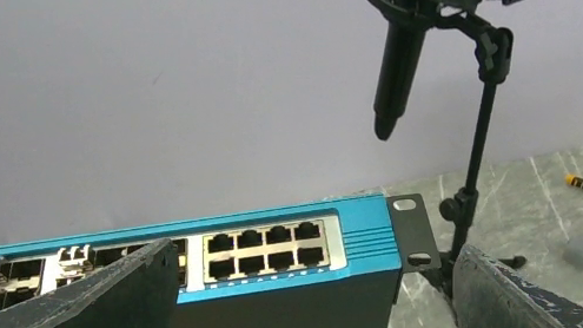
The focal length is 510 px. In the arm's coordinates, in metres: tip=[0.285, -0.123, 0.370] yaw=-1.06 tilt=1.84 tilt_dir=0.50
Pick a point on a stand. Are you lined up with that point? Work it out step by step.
Stand: pixel (492, 59)
Spot straight below the gripper: below the image
Offset right in the image ≈ 0.117 m
Offset up in the image ≈ 0.254 m
Image right, in the arm's axes = (cos(yaw), sin(yaw)) = (cos(-1.06), sin(-1.06)) = (0.489, -0.872)
Image up, in the arm's axes = (-sin(yaw), cos(yaw)) = (0.872, 0.489)
Move = offset right × image right + offset up × image up = 0.117 × (0.489, -0.872) + 0.254 × (0.872, 0.489) = (0.279, 0.022) m
Target = tip + move = (0.285, -0.123) + (0.279, 0.022) = (0.564, -0.101) m
Length of the move = √(0.279² + 0.022²) = 0.280 m
Lined up (within 0.02 m)? 0.280 ≥ 0.02, so no
